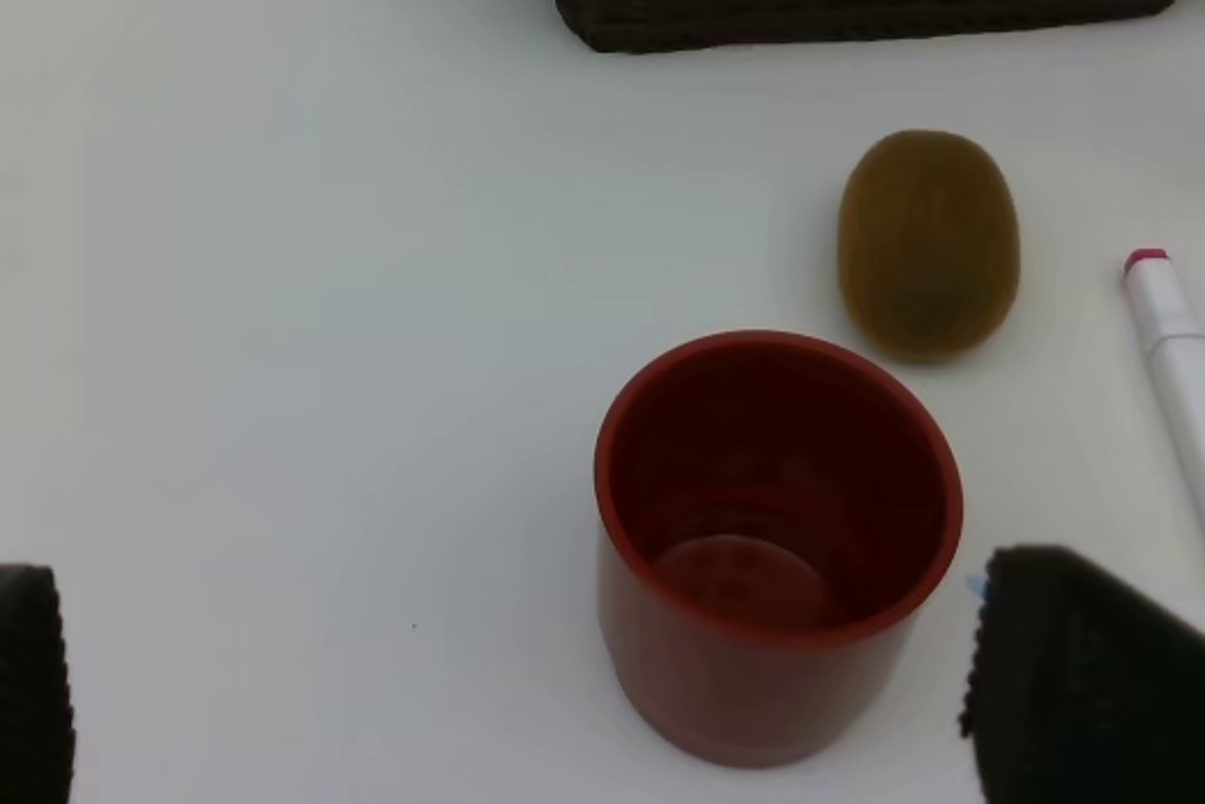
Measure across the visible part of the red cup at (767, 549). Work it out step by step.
Physical span ≈ 7.8 cm
Opposite edges: (602, 549), (955, 549)
Span in pixels = 955 − 602 = 353 px
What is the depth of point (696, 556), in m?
0.399
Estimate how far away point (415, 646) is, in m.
0.397
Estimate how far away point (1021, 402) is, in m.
0.441
